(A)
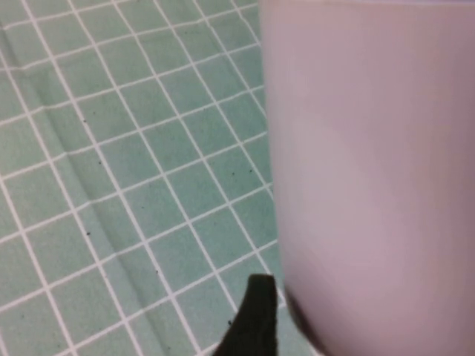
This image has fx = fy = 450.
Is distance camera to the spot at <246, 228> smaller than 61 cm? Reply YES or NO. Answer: YES
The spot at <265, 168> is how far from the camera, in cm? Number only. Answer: 41.7
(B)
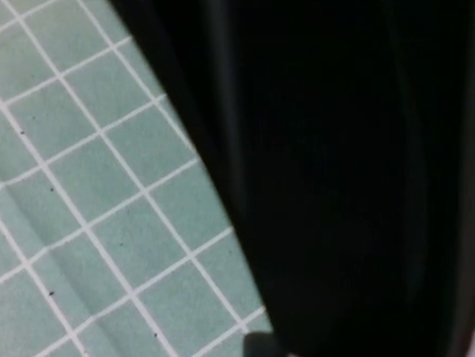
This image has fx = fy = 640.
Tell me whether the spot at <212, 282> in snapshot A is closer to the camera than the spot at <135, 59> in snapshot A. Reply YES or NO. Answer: YES
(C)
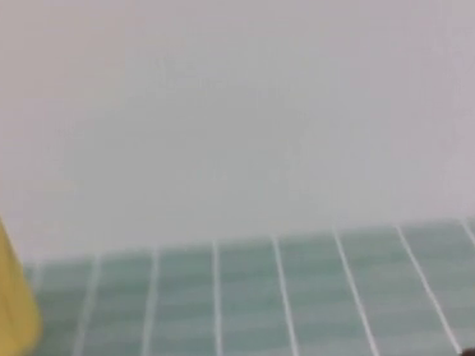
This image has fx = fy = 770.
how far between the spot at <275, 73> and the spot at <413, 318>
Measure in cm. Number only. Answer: 18.5
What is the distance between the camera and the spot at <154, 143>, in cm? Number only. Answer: 55.1
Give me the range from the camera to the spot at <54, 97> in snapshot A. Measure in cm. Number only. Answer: 40.5
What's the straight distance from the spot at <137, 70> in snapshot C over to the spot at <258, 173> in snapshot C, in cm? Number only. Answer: 11.6
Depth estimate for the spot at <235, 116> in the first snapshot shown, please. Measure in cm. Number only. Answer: 43.3
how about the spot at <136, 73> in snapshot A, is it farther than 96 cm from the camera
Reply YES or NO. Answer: NO
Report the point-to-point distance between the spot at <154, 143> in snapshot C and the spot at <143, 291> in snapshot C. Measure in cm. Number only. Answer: 10.6
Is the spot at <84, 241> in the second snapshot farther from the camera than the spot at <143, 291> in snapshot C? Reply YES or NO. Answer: NO
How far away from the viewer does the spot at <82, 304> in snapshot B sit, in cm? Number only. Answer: 35.5
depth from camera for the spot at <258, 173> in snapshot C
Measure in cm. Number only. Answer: 56.4
